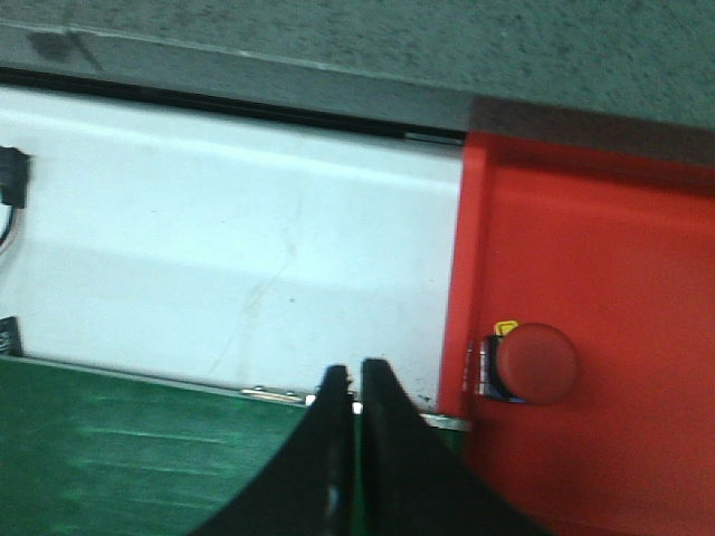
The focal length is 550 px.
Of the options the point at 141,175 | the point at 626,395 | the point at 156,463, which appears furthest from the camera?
the point at 141,175

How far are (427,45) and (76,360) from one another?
10.80 inches

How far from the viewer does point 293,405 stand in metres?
0.26

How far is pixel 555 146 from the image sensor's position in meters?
0.32

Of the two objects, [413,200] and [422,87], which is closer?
[422,87]

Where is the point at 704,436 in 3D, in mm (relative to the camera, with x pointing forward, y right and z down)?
(320, 202, 104)

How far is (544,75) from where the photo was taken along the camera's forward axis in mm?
275

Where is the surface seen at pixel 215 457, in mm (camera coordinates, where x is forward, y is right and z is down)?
(258, -65, 94)

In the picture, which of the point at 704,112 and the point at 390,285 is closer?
the point at 704,112

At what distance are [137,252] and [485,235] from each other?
22.2 centimetres

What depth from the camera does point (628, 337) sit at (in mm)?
335

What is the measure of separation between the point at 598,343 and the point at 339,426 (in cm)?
29.0

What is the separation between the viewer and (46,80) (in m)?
0.38

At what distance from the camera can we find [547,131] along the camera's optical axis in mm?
295

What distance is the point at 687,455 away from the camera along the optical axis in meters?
0.32

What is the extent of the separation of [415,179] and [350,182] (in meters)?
0.04

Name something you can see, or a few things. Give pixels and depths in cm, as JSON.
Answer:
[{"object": "red button", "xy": [536, 362], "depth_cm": 25.9}, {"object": "red tray", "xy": [603, 223], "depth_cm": 35.1}, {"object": "belt", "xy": [135, 458], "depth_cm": 25.9}]

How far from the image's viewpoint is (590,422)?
1.058 ft
